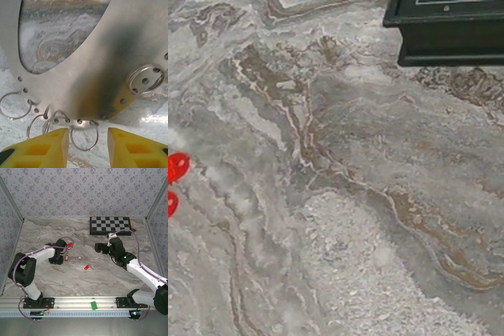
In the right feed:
[request] What's the distance from my viewpoint to the surface at <459, 195>? Answer in a sentence.
[reply] In this image, the depth of the surface at <459, 195> is roughly 29.9 centimeters.
[request] Looking at this photo, what's the depth of the surface at <259, 59>? Answer in a sentence.
[reply] The camera is separated from the surface at <259, 59> by 41.6 centimeters.
[request] distance camera the surface at <309, 155>
Answer in a sentence.
[reply] The surface at <309, 155> appears at a camera distance of 35.2 centimeters.
[request] Work out how far the surface at <229, 44> is from the surface at <192, 16>. Answer in a sentence.
[reply] The distance of the surface at <229, 44> from the surface at <192, 16> is about 6.5 centimeters.
[request] How far from the camera would you say the surface at <240, 268> is? Answer in a sentence.
[reply] The depth of the surface at <240, 268> is 32.8 centimeters.
[request] How far away from the viewer does the surface at <229, 44> sit? Answer in a sentence.
[reply] The estimated depth of the surface at <229, 44> from the camera is 43.7 centimeters.
